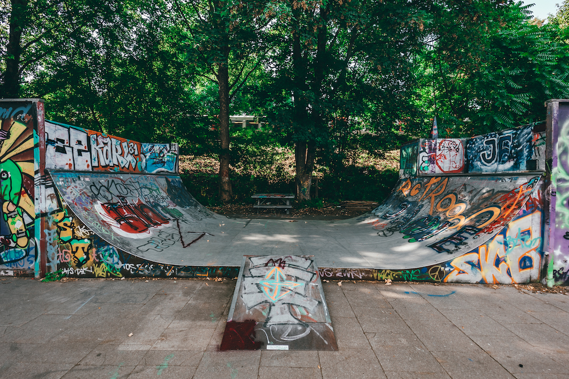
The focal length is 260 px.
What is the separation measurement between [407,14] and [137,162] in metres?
10.9

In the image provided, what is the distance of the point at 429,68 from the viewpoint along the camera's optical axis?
1549 centimetres

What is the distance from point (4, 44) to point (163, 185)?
8.83 m

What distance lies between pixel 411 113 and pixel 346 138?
344 centimetres

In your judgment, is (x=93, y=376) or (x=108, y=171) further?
(x=108, y=171)

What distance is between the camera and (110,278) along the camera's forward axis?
4.81 metres

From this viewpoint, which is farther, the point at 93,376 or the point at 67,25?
the point at 67,25

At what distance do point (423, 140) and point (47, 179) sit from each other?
35.8 feet

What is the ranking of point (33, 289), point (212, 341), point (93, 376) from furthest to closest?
point (33, 289) → point (212, 341) → point (93, 376)

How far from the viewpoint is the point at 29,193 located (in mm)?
4804

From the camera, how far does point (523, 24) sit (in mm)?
10101

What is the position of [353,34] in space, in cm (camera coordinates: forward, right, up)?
(1132, 306, 686)

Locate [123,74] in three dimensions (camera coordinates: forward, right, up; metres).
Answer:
(11.61, -7.35, 5.26)

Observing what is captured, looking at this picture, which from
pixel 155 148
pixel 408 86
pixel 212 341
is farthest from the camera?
pixel 408 86

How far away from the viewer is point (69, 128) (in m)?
5.62

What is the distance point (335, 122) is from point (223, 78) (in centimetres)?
585

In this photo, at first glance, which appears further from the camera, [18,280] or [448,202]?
[448,202]

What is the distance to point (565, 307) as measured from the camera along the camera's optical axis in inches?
157

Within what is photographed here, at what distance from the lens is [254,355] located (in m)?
2.84

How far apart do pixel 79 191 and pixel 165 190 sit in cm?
380

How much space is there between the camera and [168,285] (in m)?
4.55

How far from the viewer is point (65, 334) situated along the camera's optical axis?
317 centimetres

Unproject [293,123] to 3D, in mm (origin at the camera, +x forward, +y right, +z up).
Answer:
(11144, 366, 2886)
